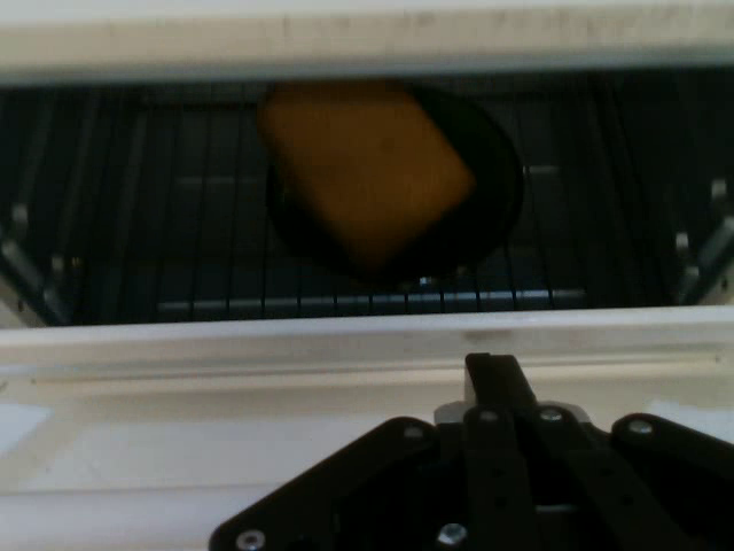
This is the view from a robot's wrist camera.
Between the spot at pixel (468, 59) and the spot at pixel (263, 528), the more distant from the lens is the spot at pixel (468, 59).
